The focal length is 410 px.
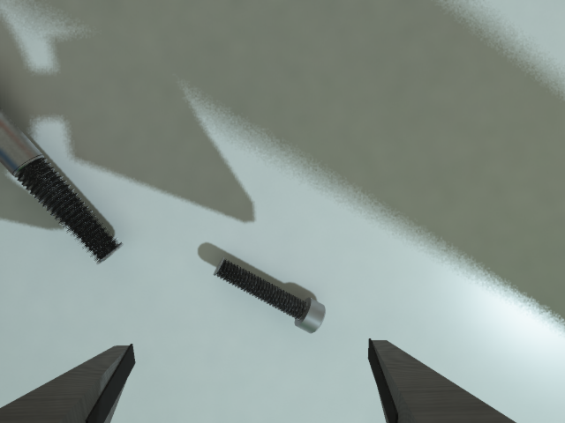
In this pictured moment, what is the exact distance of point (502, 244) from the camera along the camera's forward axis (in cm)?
16.1

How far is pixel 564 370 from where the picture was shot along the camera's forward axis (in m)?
0.177

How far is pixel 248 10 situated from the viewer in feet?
0.448

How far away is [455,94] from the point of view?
0.477 feet

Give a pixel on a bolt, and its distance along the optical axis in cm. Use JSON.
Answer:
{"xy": [276, 296], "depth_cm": 15.5}

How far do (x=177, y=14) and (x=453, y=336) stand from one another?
16.5 centimetres

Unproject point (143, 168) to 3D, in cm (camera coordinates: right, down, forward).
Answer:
(-5.1, -1.6, 15.0)

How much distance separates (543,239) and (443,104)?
0.069 meters

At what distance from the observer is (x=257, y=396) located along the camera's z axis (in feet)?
0.580

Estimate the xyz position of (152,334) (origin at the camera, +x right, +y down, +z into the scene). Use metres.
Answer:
(-0.054, 0.051, 0.168)

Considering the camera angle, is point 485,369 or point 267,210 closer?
point 267,210

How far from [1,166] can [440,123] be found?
16.1 centimetres

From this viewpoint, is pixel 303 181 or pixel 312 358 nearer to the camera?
pixel 303 181

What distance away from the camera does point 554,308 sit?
0.169 metres

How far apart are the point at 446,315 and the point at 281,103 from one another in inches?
4.31

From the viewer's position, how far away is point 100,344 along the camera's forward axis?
0.168 metres

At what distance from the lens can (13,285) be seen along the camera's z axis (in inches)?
6.32
